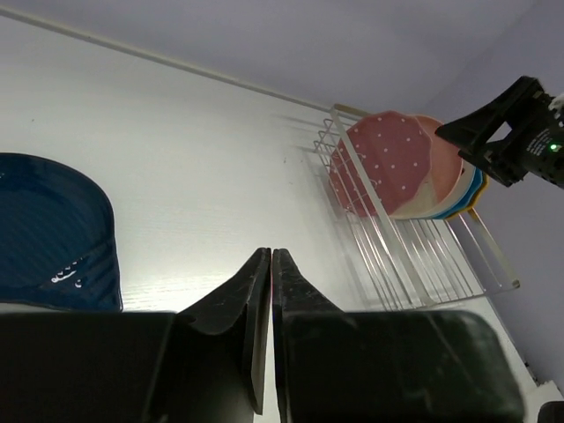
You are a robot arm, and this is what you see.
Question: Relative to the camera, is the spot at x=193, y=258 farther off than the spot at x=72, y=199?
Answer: Yes

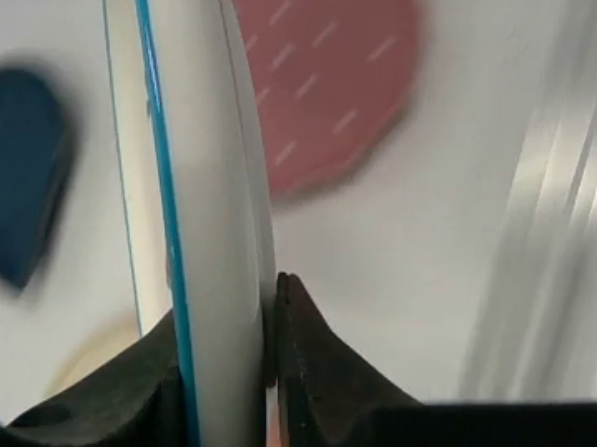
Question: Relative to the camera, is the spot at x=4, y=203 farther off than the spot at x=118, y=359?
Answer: Yes

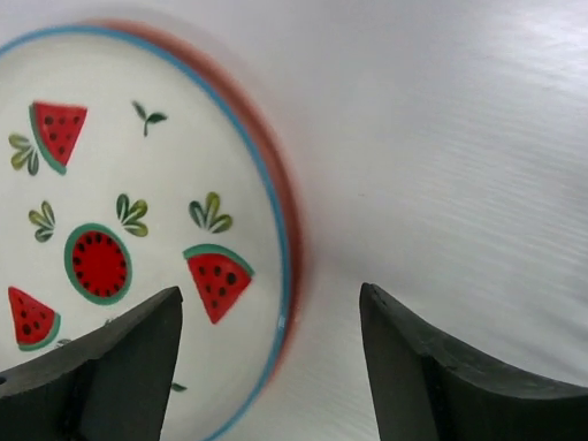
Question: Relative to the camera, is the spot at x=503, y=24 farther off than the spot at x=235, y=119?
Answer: No

